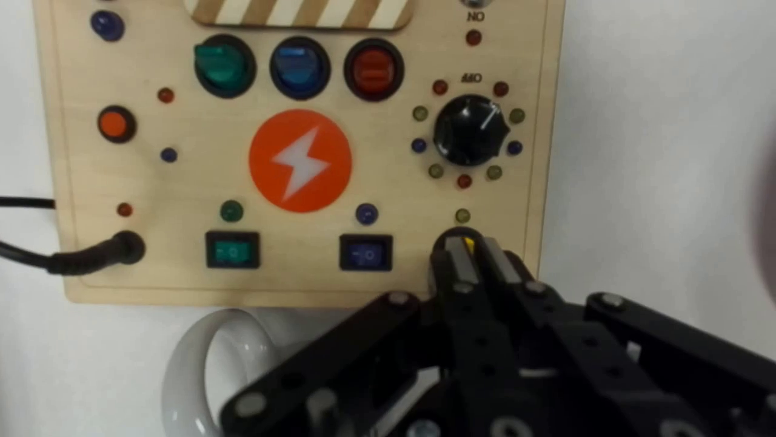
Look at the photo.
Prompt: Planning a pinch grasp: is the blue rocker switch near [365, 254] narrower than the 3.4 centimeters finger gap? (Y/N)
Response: Y

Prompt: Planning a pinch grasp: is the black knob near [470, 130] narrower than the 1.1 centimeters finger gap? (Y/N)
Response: N

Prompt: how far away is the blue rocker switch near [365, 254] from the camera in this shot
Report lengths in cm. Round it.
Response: 18 centimeters

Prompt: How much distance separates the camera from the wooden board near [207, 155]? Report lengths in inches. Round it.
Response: 7 inches

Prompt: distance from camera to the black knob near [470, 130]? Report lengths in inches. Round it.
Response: 6 inches

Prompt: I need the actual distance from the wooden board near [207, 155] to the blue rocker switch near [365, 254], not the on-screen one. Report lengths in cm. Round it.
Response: 7 centimeters

